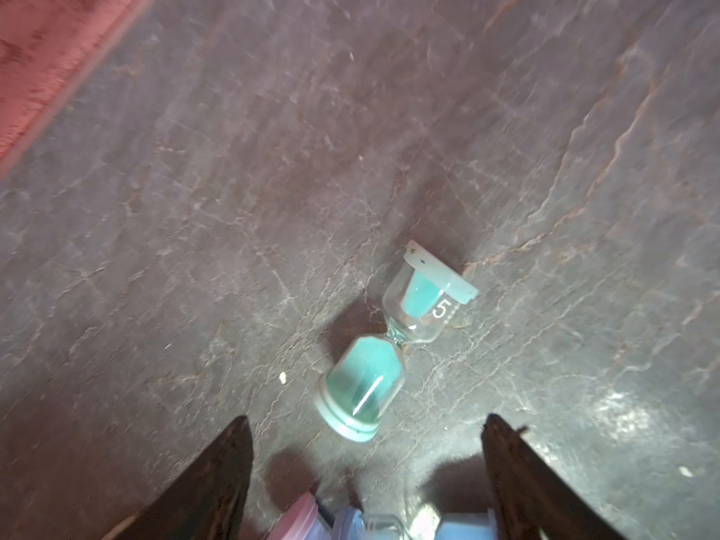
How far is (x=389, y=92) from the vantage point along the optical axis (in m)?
0.190

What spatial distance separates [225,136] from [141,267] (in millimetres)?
118

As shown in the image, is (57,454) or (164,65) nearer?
(164,65)

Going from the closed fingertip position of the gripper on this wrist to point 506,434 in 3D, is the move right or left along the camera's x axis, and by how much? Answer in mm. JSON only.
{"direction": "right", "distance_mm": 38}

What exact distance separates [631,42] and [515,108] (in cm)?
6.2

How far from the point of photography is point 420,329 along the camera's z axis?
0.181 meters

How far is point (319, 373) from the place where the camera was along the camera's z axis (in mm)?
208

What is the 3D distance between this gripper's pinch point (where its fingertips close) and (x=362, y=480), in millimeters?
134

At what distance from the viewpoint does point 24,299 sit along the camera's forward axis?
27.7cm

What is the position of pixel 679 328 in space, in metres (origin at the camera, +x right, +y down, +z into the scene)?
(0.168, 0.029, 0.157)

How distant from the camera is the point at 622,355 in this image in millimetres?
164

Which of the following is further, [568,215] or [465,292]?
[568,215]

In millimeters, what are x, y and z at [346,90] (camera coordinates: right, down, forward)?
(-9, -110, 197)

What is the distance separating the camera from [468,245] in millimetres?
182

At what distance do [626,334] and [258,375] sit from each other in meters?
0.227

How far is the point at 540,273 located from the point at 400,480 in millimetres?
149

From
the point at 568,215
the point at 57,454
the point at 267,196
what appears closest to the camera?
the point at 568,215

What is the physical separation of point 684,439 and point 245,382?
0.860 ft

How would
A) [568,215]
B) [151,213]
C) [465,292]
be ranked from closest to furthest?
[465,292] → [568,215] → [151,213]

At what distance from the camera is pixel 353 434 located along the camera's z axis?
6.33 inches

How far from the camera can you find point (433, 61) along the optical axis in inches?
7.19

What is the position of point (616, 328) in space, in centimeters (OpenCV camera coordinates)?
(14.0, 3.0, 16.4)

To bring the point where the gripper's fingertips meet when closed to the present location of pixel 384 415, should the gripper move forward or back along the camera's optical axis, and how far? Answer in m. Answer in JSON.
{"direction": "forward", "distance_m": 0.103}

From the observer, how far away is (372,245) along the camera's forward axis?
0.643 ft

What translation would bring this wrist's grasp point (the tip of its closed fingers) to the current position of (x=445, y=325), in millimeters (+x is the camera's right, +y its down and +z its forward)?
(50, -19, 86)

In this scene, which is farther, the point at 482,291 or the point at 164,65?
the point at 164,65

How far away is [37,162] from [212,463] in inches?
13.51
